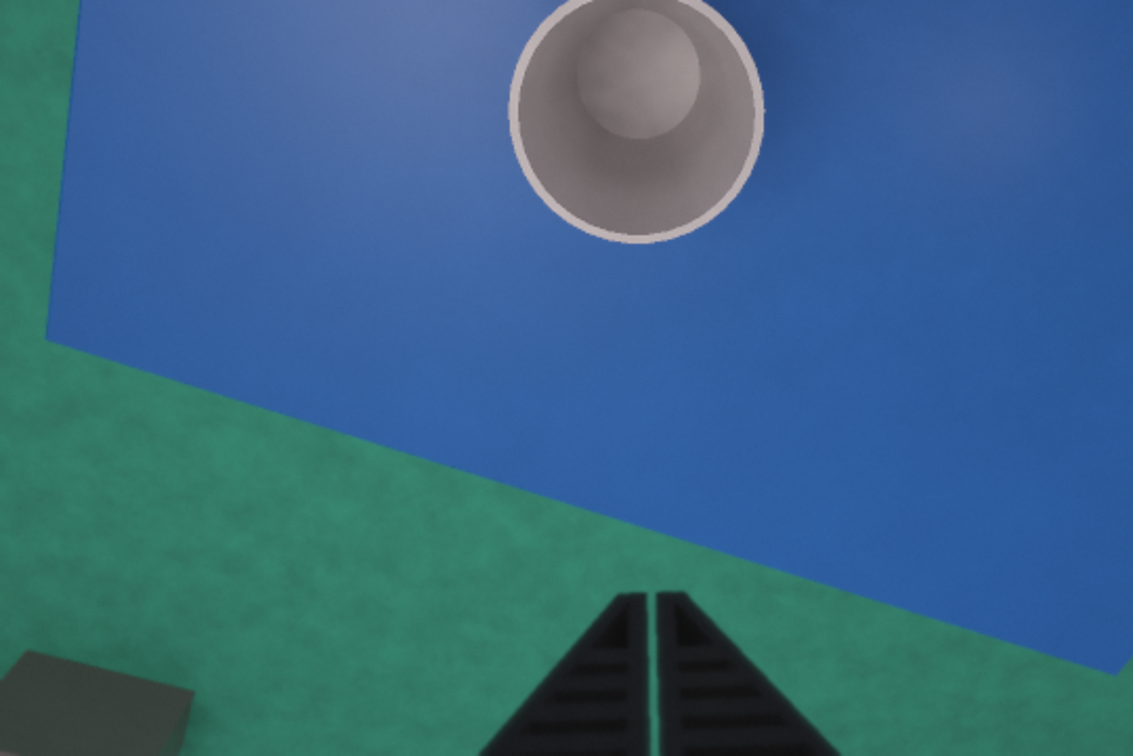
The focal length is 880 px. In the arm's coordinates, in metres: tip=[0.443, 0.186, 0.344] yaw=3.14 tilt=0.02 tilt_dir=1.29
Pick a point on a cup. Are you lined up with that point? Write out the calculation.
Cup: pixel (636, 116)
Going straight down, the gripper lands at: (645, 128)
Offset right in the image ≈ -0.003 m
Offset up in the image ≈ 0.005 m
Image right, in the arm's axes = (cos(yaw), sin(yaw)) = (cos(3.14), sin(3.14)) = (-1.000, 0.002)
Image up, in the arm's axes = (-sin(yaw), cos(yaw)) = (-0.002, -1.000)
Move = offset right × image right + offset up × image up = -0.003 × (-1.000, 0.002) + 0.005 × (-0.002, -1.000) = (0.003, -0.005) m
New position = tip + move = (0.443, 0.186) + (0.003, -0.005) = (0.446, 0.181) m
Length of the move = √(0.003² + (-0.005)²) = 0.006 m
Lined up (within 0.02 m)? 0.006 < 0.02, so yes
